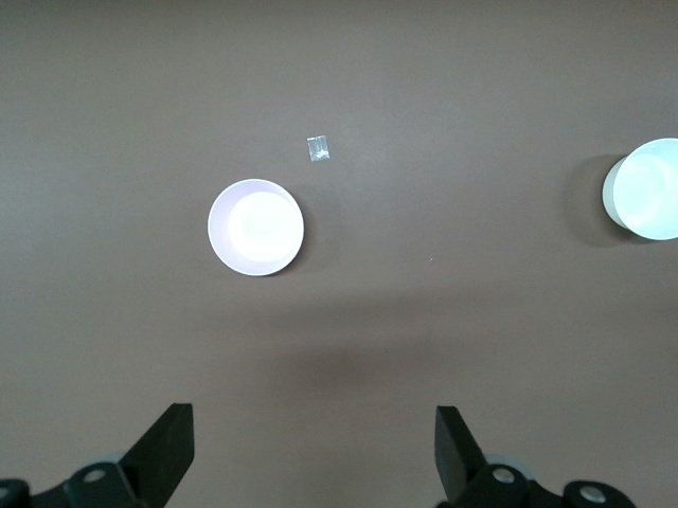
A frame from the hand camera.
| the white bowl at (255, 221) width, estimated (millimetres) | 120 |
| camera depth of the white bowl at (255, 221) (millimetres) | 541 |
